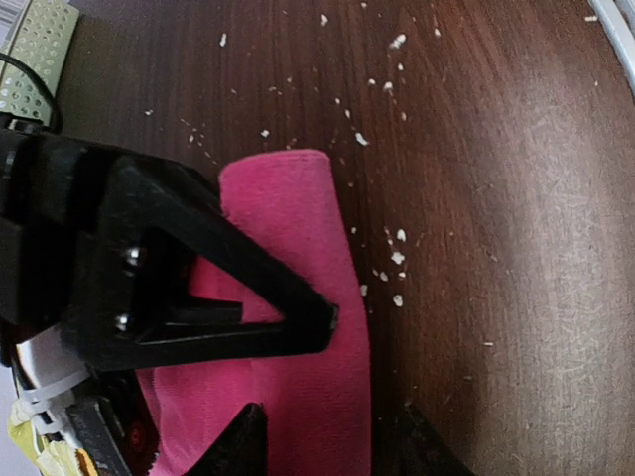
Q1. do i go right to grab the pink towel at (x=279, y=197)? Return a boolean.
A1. false

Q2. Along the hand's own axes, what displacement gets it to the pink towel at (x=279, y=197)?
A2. 1.5 centimetres left, 6.0 centimetres up and 3.3 centimetres forward

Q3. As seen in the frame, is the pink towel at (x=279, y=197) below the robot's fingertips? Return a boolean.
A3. false

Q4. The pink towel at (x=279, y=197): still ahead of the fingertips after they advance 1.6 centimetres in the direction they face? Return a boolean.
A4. true

